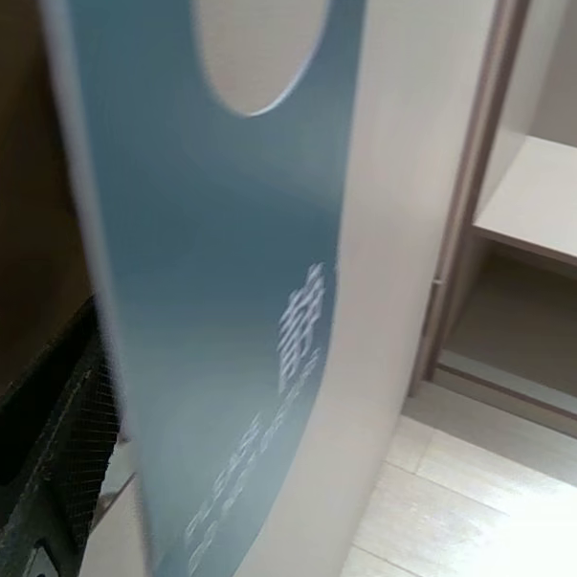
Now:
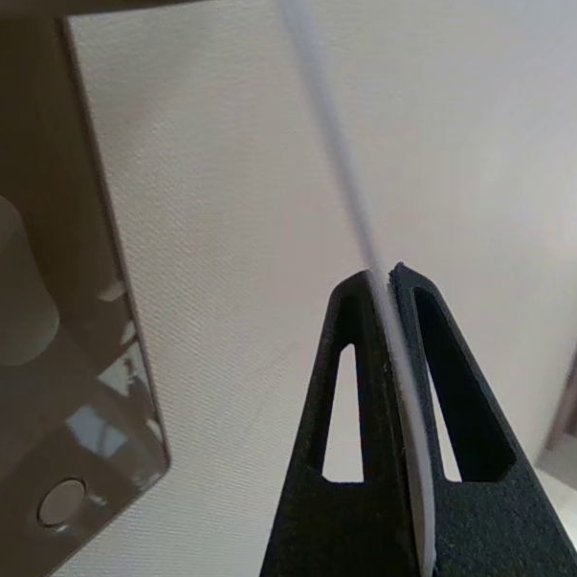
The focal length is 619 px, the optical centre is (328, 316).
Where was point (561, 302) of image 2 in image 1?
[418, 253]
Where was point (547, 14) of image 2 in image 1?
out of view
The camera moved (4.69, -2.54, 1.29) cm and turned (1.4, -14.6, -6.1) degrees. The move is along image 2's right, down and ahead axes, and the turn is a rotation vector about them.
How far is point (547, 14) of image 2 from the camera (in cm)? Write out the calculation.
Same point in image 1: out of view, so can't triangulate
Depth by eye ≈ 39.6 cm
